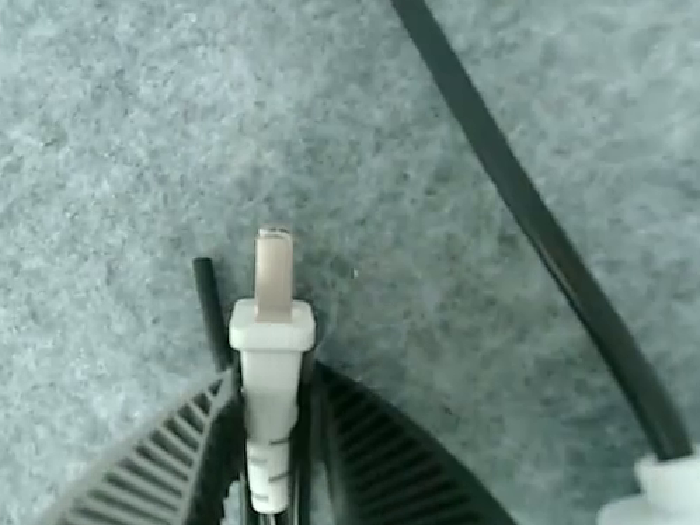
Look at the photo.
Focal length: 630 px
i need the depth for the white two-prong plug at (268, 362)
(in inches) A rough figure will do. Say it as you would aloud.
Four inches.
depth from camera for point (295, 51)
(in inches) A rough figure will do. Say it as you would aloud.
Five inches.
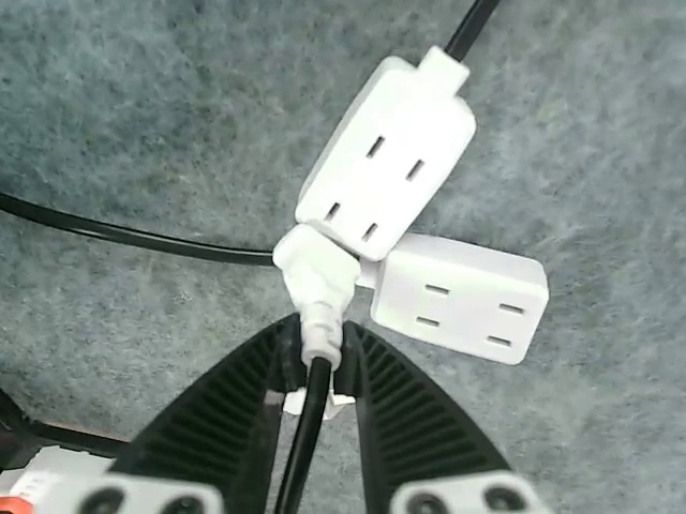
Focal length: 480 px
i need the depth for point (284, 157)
(in inches) A rough figure will do. Say it as you would aloud.
Six inches.
depth from camera for the white two-prong plug at (315, 274)
(in inches) A rough figure will do. Say it as you would aloud.
Five inches.
